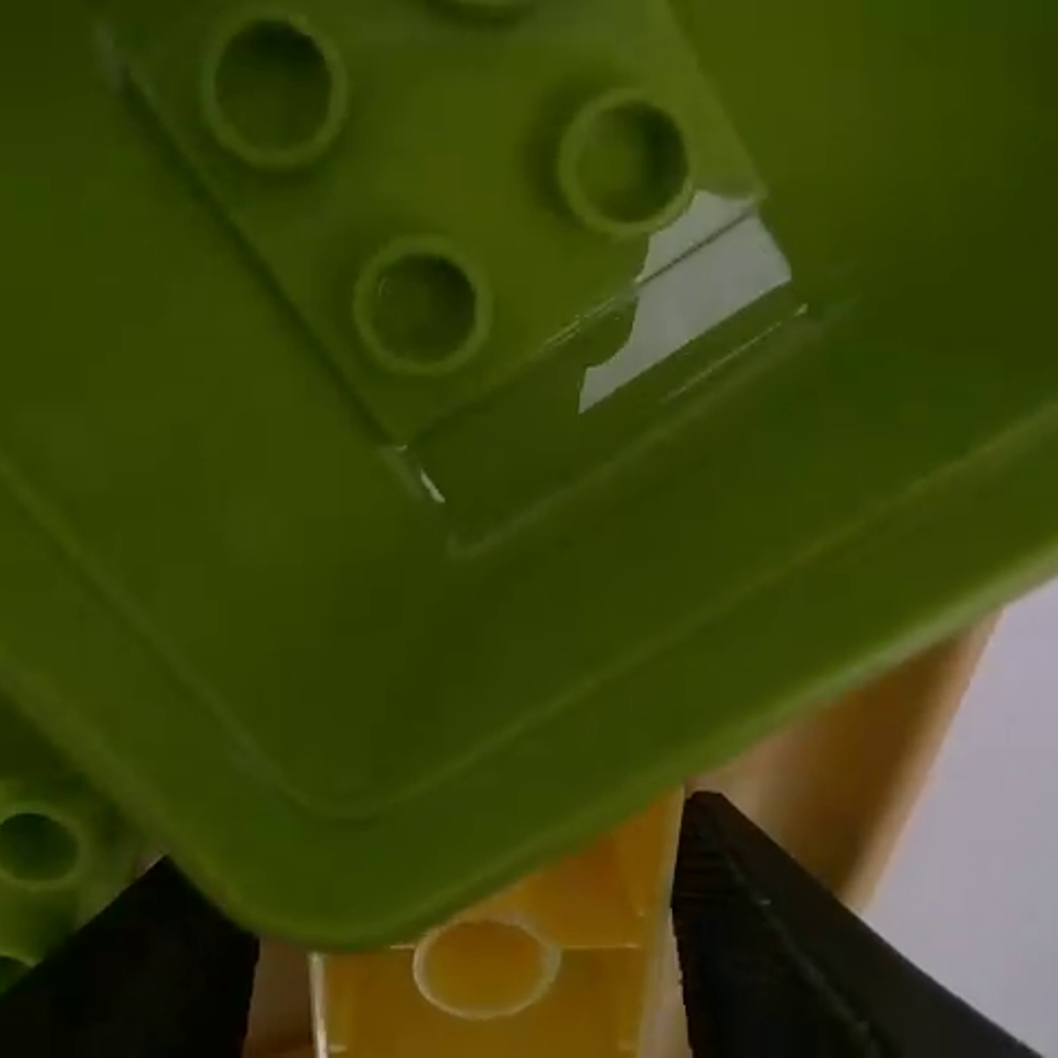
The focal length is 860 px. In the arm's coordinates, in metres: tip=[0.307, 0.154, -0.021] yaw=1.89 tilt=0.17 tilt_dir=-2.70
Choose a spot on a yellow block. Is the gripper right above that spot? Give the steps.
Yellow block: pixel (483, 970)
Spot straight below the gripper: (461, 849)
Gap right in the picture ≈ 0.002 m
Gap up in the picture ≈ -0.003 m
Picture right, in the arm's axes = (cos(yaw), sin(yaw)) = (cos(1.89), sin(1.89)) = (-0.314, 0.949)
Picture up, in the arm's axes = (-sin(yaw), cos(yaw)) = (-0.949, -0.314)
Move = gap right × picture right + gap up × picture up = 0.002 × (-0.314, 0.949) + (-0.003) × (-0.949, -0.314) = (0.002, 0.003) m
Goal = tip + move = (0.307, 0.154) + (0.002, 0.003) = (0.309, 0.157) m
Distance to move = √(0.002² + 0.003²) = 0.004 m
Lined up (within 0.02 m)? 0.004 < 0.02, so yes
